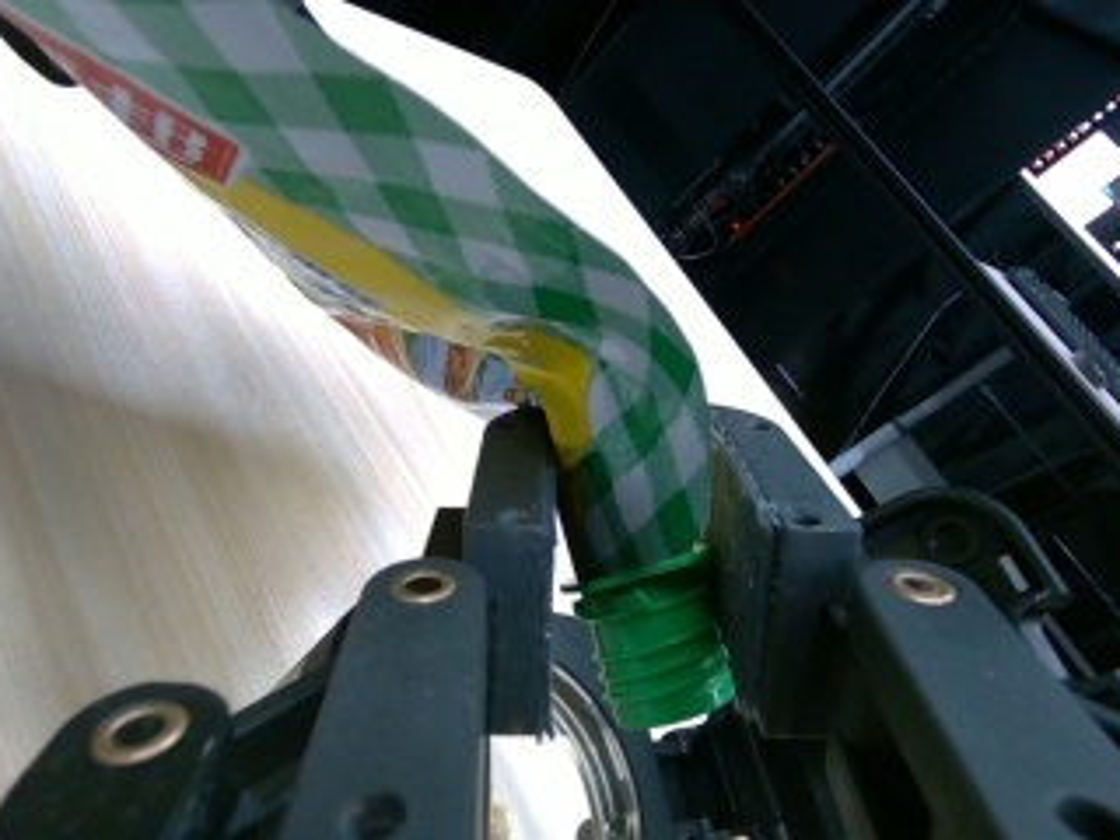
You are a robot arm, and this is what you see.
required jaw opening for the green screw cap	1.5 cm
the green screw cap camera distance	9.4 cm
